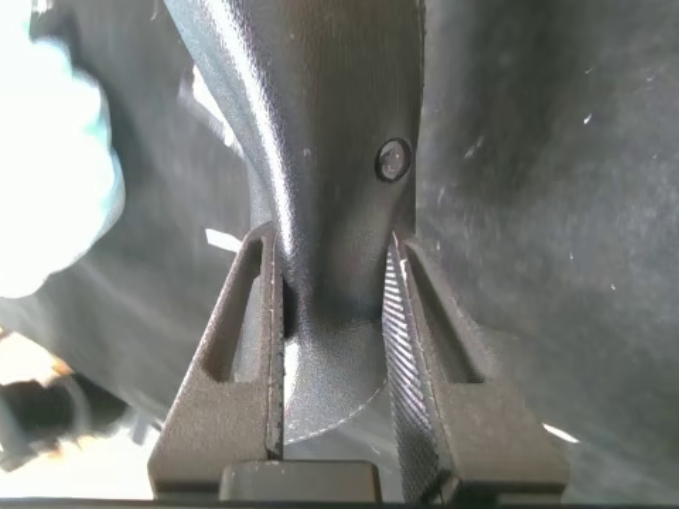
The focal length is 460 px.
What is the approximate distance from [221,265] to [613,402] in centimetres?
22.3

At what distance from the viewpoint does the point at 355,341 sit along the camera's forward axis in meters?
0.120

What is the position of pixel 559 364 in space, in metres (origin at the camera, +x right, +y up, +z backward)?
(0.100, -0.050, -0.219)

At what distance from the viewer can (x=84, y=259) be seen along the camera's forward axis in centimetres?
36.9

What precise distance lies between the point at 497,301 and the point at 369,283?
127mm

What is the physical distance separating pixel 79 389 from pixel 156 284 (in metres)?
0.217

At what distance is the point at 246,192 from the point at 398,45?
189 mm

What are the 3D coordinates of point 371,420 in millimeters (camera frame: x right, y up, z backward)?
(19, -104, -289)

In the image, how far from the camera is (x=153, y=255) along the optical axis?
0.324 meters

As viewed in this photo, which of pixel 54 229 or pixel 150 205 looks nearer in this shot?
pixel 54 229

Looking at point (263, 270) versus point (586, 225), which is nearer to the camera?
point (263, 270)

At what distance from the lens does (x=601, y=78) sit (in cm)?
16.7

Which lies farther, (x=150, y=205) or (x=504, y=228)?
(x=150, y=205)

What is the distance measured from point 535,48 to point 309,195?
12.6 centimetres

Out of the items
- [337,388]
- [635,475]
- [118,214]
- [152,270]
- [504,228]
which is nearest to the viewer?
[337,388]

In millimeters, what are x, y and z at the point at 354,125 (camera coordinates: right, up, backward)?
(3, 25, -90)

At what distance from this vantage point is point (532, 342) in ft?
0.725

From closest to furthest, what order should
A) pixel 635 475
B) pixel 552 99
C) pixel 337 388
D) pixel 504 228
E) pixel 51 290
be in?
pixel 337 388, pixel 552 99, pixel 504 228, pixel 635 475, pixel 51 290

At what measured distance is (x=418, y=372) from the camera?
0.083 meters

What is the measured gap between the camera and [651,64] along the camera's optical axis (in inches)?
6.29

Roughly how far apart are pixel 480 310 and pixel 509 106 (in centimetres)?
9.4

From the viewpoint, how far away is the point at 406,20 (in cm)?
8.8

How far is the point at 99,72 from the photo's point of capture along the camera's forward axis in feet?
0.900
